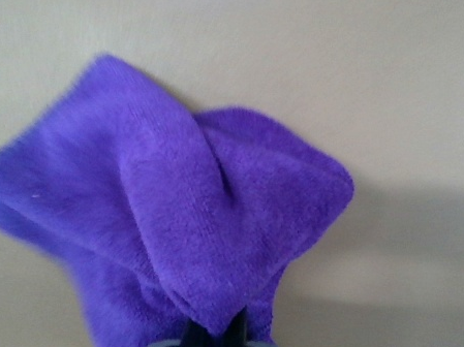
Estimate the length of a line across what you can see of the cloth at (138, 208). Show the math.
Real size ≈ 12.3 cm
Edges: (16, 138), (276, 287)
Size in the image = √((276 - 16)² + (287 - 138)²) = 300 px
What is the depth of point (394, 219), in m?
0.191
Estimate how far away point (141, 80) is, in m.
0.163
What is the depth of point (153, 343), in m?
0.126
